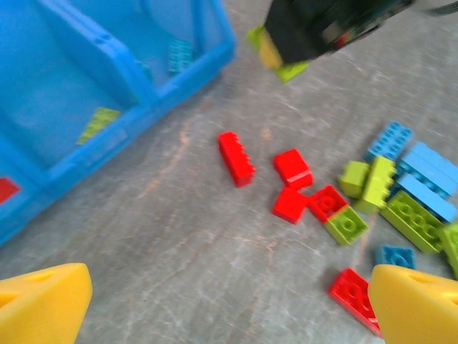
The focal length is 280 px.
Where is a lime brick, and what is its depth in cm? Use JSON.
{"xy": [346, 226], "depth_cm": 31.3}
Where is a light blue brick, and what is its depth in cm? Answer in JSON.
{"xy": [391, 141], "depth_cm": 35.7}
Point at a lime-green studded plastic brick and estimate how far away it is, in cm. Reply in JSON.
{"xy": [409, 218], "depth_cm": 31.2}
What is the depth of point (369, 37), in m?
0.470
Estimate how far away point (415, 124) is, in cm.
39.2
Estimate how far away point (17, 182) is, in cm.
27.9
